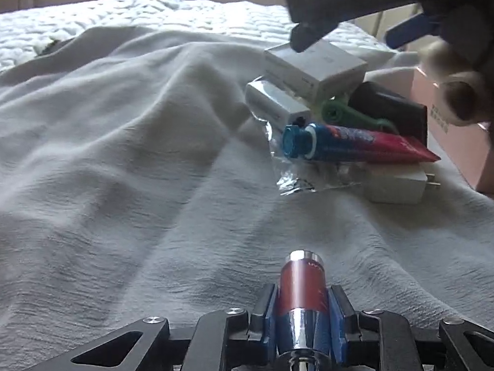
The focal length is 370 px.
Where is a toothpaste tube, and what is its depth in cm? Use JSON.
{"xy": [349, 143], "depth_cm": 23.3}
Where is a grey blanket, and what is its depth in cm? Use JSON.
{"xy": [104, 179], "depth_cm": 18.8}
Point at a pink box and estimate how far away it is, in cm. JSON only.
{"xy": [486, 164], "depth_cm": 26.6}
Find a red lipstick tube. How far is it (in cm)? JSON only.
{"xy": [302, 292], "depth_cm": 12.3}
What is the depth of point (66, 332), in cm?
11.6
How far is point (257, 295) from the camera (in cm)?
15.8
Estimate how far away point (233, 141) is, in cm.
25.8
